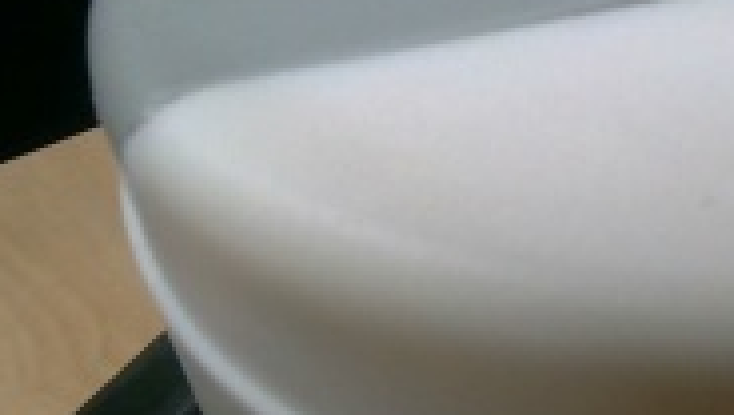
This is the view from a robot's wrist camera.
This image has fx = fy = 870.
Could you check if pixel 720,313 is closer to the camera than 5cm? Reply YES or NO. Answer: YES
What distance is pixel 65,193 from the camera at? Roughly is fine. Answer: 51cm
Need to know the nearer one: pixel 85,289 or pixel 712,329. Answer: pixel 712,329
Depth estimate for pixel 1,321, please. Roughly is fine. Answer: 42cm
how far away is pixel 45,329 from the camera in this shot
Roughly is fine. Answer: 41cm
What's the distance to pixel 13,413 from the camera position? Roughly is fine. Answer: 37cm
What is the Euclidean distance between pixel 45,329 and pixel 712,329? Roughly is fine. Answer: 40cm
